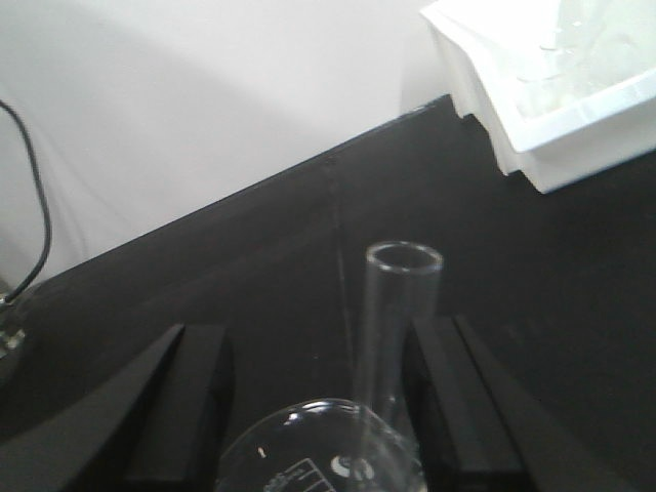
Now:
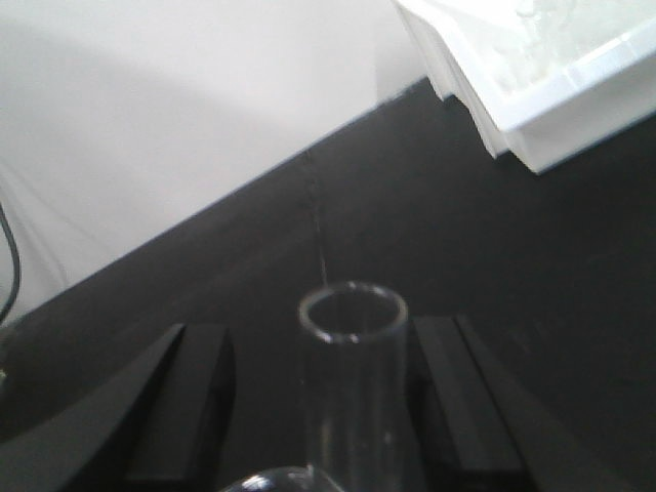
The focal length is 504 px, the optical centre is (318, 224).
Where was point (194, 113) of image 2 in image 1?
[227, 107]
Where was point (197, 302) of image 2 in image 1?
[216, 282]
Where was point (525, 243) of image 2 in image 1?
[527, 253]
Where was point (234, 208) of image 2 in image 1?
[254, 200]
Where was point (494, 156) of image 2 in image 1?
[505, 173]
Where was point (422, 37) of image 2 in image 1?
[450, 59]
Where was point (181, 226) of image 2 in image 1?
[202, 211]
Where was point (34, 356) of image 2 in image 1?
[52, 319]
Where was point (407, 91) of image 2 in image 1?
[428, 106]
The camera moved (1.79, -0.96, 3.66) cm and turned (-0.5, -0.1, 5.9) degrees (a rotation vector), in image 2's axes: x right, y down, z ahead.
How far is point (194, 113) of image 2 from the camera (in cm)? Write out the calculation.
Same point in image 1: (227, 107)
Lens distortion: small
Without the rotation = (227, 107) rotated by (0.5, 0.1, -5.9) degrees = (216, 112)
Parallax in x = 216 - 194 = 22 px
Pixels from centre = 216 - 318 = -102 px
Depth = (focal length · move right - pixels from centre · move ahead) / parallax = (504 · 1.79 - (-102) · 3.66) / 22 = (902.16 - (-373.32)) / 22 = 1275.48 / 22 = 58.0 cm
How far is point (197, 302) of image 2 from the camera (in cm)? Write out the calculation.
Same point in image 1: (216, 282)
Lens distortion: small
Without the rotation = (216, 282) rotated by (0.5, 0.1, -5.9) degrees = (223, 288)
Parallax in x = 223 - 197 = 26 px
Pixels from centre = 223 - 318 = -95 px
Depth = (focal length · move right - pixels from centre · move ahead) / parallax = (504 · 1.79 - (-95) · 3.66) / 26 = (902.16 - (-347.7)) / 26 = 1249.86 / 26 = 48.1 cm
